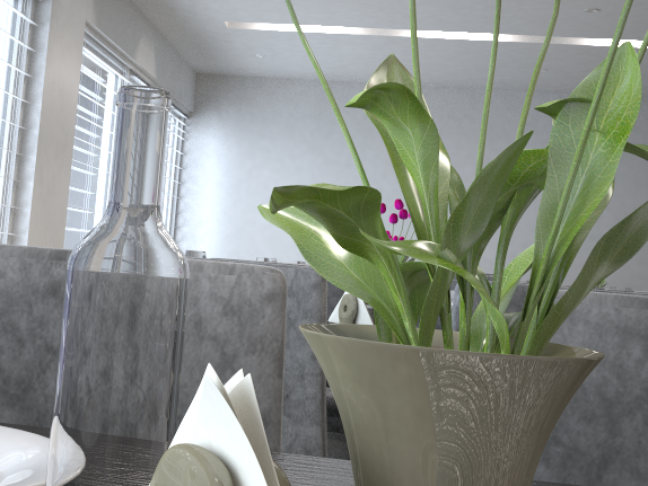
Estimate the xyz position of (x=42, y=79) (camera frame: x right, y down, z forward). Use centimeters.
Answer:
(-150, -87, 517)

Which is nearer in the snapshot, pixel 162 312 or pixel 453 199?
pixel 453 199

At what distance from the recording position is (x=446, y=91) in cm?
933

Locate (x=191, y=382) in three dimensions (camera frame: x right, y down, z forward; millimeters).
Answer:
(-115, 120, 866)

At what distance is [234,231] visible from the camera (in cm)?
940

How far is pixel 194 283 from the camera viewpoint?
882 mm

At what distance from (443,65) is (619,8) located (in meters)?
2.25

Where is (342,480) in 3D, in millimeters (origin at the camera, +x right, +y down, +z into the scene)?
(11, 145, 630)

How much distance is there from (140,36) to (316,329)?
7129 mm

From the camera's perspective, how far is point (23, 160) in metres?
5.16

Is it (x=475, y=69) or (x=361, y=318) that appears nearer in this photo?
(x=361, y=318)

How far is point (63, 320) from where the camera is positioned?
407 millimetres

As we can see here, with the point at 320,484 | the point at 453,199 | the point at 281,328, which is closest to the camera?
the point at 453,199

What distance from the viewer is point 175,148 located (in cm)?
939

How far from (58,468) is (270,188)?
9.02m

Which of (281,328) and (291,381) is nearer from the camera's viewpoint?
(281,328)

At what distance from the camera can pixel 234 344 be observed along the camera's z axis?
2.87 ft

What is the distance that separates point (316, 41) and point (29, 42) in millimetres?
3041

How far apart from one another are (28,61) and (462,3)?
9.24 ft

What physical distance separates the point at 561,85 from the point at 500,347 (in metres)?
8.95

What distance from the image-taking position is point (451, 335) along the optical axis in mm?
290

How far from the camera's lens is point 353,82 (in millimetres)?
9383

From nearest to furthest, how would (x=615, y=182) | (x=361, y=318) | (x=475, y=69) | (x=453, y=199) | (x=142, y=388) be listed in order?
(x=453, y=199) → (x=142, y=388) → (x=361, y=318) → (x=475, y=69) → (x=615, y=182)
